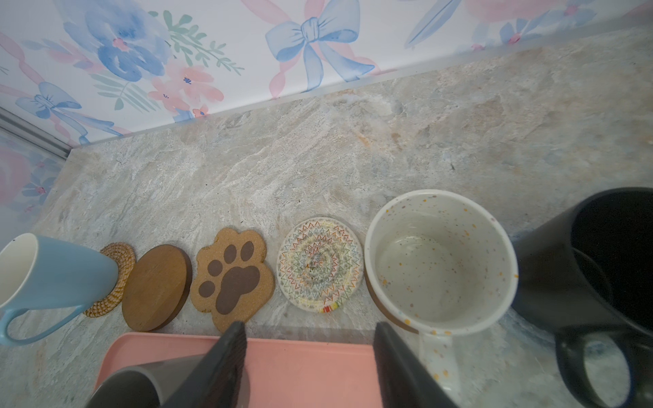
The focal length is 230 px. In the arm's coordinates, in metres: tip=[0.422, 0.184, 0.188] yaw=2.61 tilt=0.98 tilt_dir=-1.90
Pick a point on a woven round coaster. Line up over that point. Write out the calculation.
Woven round coaster: at (320, 254)
Spot straight below the gripper: (353, 331)
Error right in the image ≈ -0.031 m
Error up in the image ≈ 0.078 m
Image right, in the arm's axes = (cos(yaw), sin(yaw)) = (cos(2.61), sin(2.61)) = (-0.862, 0.507)
Image up, in the arm's axes = (-sin(yaw), cos(yaw)) = (-0.507, -0.862)
Move = error right · image right + error up · image up = -0.031 · (-0.862, 0.507) + 0.078 · (-0.507, -0.862) = (-0.013, -0.083) m
New position = tip + move = (0.422, 0.184) + (-0.013, -0.083) = (0.409, 0.101) m
Length of the move = √((-0.013)² + (-0.083)²) = 0.084 m
Lined up to begin with (within 0.02 m)? 0.084 ≥ 0.02, so no
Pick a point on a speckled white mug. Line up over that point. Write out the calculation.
Speckled white mug: at (440, 261)
Spot straight below the gripper: (353, 331)
Error right in the image ≈ 0.094 m
Error up in the image ≈ 0.057 m
Image right, in the arm's axes = (cos(yaw), sin(yaw)) = (cos(2.61), sin(2.61)) = (-0.862, 0.507)
Image up, in the arm's axes = (-sin(yaw), cos(yaw)) = (-0.507, -0.862)
Move = error right · image right + error up · image up = 0.094 · (-0.862, 0.507) + 0.057 · (-0.507, -0.862) = (-0.110, -0.001) m
New position = tip + move = (0.422, 0.184) + (-0.110, -0.001) = (0.312, 0.183) m
Length of the move = √((-0.110)² + (-0.001)²) = 0.110 m
Lined up to begin with (within 0.02 m)? 0.110 ≥ 0.02, so no
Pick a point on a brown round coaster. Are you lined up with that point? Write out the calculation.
Brown round coaster: at (157, 286)
Spot straight below the gripper: (353, 331)
Error right in the image ≈ -0.264 m
Error up in the image ≈ 0.054 m
Image right, in the arm's axes = (cos(yaw), sin(yaw)) = (cos(2.61), sin(2.61)) = (-0.862, 0.507)
Image up, in the arm's axes = (-sin(yaw), cos(yaw)) = (-0.507, -0.862)
Move = error right · image right + error up · image up = -0.264 · (-0.862, 0.507) + 0.054 · (-0.507, -0.862) = (0.200, -0.180) m
New position = tip + move = (0.422, 0.184) + (0.200, -0.180) = (0.622, 0.004) m
Length of the move = √(0.200² + (-0.180)²) = 0.269 m
Lined up (within 0.02 m)? 0.269 ≥ 0.02, so no
